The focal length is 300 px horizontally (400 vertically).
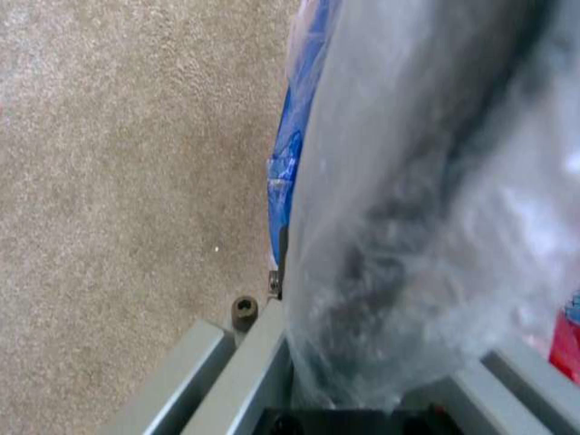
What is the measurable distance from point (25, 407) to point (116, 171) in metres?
0.179

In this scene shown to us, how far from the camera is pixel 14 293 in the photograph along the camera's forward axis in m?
0.263

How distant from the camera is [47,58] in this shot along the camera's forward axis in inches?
10.48

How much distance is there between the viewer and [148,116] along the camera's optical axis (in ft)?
0.919

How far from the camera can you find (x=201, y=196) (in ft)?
0.946

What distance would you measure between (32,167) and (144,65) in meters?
0.122

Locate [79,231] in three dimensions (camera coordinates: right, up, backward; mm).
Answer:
(-195, -10, -271)

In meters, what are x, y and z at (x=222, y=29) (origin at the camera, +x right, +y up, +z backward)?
(-0.066, 0.140, -0.291)

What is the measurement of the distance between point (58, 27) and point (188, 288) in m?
0.216

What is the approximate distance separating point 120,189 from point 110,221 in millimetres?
24

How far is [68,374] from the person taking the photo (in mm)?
270

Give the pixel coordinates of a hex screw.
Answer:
(245, 307)

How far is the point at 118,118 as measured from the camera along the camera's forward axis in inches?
10.86

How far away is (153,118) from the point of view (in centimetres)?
28.1

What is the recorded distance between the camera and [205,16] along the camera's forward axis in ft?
0.947
